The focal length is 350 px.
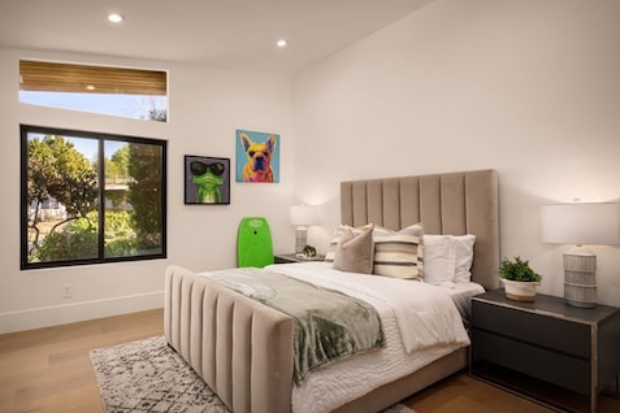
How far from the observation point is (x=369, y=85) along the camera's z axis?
3.89m

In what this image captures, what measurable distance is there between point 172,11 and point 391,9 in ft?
6.44

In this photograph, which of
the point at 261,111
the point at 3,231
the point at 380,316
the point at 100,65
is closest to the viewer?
the point at 380,316

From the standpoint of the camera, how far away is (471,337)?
102 inches

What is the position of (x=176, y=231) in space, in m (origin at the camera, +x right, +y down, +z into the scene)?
(-1.60, 0.30, 4.06)

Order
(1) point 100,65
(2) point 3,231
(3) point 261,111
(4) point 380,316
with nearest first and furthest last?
(4) point 380,316
(2) point 3,231
(1) point 100,65
(3) point 261,111

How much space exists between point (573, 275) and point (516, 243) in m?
0.50

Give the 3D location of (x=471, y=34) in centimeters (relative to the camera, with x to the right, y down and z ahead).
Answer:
(132, -144, 311)

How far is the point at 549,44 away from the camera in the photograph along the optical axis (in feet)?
8.86

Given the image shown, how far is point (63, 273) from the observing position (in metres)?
3.34

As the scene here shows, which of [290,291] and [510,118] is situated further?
[510,118]

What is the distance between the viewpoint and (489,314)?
2.48 m

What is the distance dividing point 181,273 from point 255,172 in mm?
2266

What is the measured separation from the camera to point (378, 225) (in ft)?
12.0

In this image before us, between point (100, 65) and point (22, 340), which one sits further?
point (100, 65)

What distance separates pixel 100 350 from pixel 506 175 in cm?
352

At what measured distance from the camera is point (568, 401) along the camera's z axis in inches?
92.0

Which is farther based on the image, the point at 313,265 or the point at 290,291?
the point at 313,265

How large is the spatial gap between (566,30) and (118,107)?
401cm

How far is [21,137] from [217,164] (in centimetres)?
204

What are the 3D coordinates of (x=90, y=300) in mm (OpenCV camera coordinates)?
(-2312, 989, 3490)

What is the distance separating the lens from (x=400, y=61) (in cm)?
358

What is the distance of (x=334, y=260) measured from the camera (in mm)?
3185
